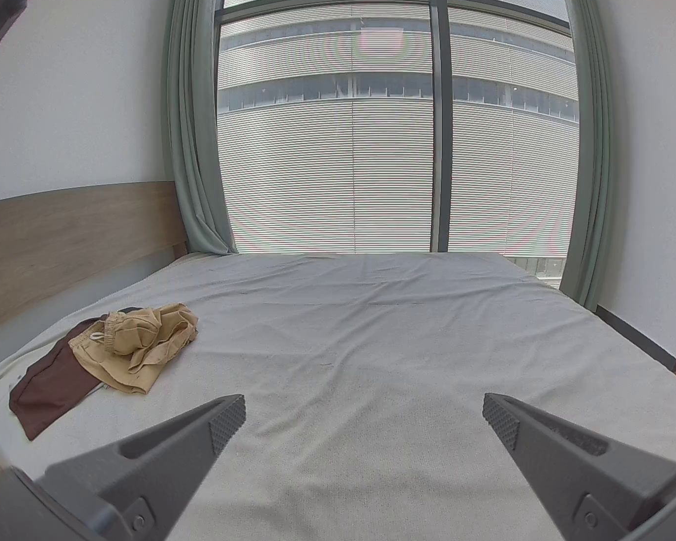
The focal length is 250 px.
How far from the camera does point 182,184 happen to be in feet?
4.444

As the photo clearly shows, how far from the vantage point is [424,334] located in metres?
0.624

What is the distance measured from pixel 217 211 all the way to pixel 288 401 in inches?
53.46

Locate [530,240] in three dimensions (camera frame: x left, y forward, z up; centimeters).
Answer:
(-121.7, 134.5, 19.2)

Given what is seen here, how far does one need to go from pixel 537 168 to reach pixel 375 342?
59.38 inches

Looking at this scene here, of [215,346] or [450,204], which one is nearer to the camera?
[215,346]

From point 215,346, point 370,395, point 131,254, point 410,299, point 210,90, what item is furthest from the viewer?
point 210,90

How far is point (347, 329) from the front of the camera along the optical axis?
0.671 m

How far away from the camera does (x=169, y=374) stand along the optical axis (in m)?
0.505

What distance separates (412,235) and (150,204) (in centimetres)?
157.1

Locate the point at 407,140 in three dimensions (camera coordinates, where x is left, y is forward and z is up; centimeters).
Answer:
(-40.6, 139.8, 78.9)

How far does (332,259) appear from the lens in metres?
1.361

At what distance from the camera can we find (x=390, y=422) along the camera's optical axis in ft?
1.228

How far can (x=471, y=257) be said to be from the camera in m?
1.296

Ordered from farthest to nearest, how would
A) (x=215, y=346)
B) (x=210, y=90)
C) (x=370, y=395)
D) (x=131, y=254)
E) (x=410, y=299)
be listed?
(x=210, y=90)
(x=131, y=254)
(x=410, y=299)
(x=215, y=346)
(x=370, y=395)

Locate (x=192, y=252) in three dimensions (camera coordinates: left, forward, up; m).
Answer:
(0.931, 1.521, 0.111)

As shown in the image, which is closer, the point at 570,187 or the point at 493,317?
the point at 493,317

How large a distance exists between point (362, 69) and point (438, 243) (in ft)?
3.815

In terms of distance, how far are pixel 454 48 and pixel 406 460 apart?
1.871 m

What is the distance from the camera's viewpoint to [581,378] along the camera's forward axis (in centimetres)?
36.8

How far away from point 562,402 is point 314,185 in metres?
1.508

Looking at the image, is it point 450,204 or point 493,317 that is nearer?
point 493,317

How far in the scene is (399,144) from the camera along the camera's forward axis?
4.622 feet
